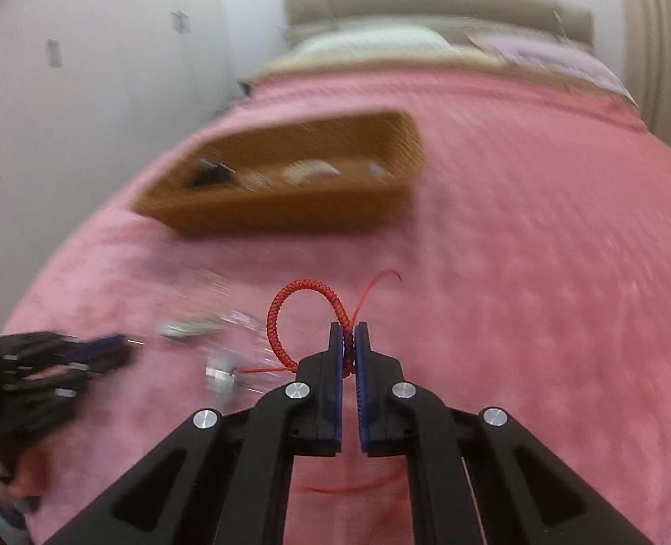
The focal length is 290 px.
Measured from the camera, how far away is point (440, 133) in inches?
16.32

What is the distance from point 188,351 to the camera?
0.182 m

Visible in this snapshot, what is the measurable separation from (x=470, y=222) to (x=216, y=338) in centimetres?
22.7

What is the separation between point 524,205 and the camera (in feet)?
0.816

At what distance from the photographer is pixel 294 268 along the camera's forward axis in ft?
0.745

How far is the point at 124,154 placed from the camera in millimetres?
1011

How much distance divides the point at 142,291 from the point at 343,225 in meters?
0.200

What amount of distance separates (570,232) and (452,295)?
0.504 ft

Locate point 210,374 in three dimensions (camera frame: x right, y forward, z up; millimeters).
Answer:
(-79, 165, -64)

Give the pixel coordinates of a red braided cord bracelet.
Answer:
(293, 308)

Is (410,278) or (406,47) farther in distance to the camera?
(406,47)

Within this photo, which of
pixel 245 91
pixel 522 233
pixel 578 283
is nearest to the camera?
pixel 578 283

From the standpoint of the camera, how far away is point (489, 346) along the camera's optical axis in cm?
15.4

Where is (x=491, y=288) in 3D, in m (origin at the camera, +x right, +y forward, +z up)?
(0.108, 0.184, -0.012)

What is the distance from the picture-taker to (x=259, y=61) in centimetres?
160.9

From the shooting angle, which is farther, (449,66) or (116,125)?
(116,125)

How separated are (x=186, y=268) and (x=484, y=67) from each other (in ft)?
3.821

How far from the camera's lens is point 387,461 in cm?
11.9
